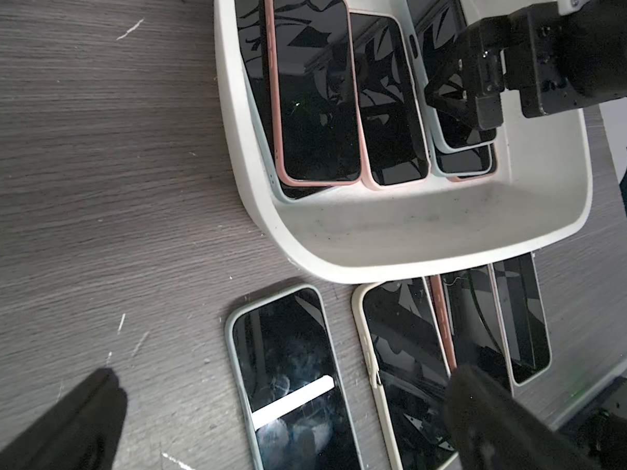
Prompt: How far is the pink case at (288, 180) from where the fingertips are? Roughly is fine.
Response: That's about 0.16 metres.

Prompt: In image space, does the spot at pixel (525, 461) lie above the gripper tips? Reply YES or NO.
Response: NO.

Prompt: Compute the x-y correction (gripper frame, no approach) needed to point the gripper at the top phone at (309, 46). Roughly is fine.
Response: Go 0.02 metres right and 0.06 metres up.

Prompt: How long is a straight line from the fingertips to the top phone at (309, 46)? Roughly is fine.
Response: Around 0.23 metres, I'd say.

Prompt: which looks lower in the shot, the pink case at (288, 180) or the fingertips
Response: In the shot, the fingertips appear lower than the pink case at (288, 180).

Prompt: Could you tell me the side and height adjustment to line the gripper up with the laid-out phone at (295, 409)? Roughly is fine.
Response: Just 0.01 metres right and 0.14 metres down.

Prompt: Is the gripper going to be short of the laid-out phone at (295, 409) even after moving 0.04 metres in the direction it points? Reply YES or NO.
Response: YES.

